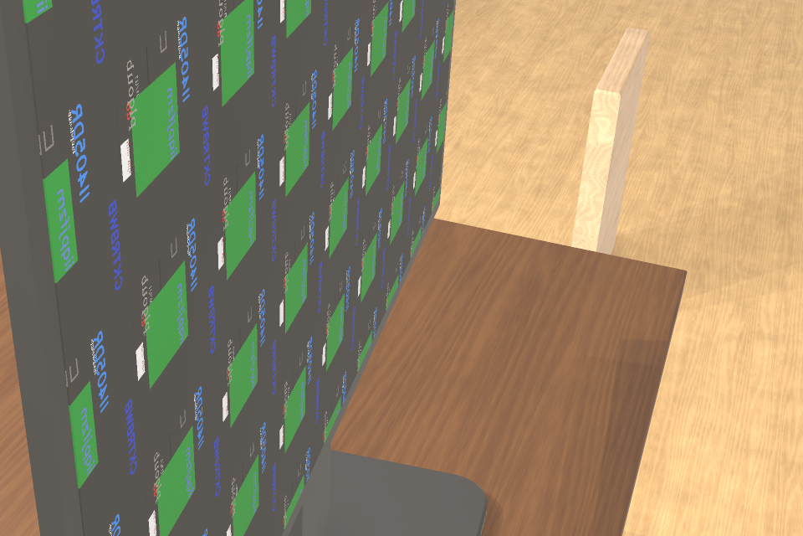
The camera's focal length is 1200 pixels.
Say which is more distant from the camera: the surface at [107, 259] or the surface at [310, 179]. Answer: The surface at [310, 179].
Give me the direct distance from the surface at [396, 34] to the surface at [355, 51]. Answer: 8.8 centimetres.
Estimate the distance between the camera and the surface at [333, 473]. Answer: 79.3 centimetres.
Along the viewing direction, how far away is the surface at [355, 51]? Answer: 56.0 centimetres.
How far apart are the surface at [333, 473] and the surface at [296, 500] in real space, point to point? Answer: 19.7 centimetres.
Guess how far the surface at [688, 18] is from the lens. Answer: 364.2 centimetres.
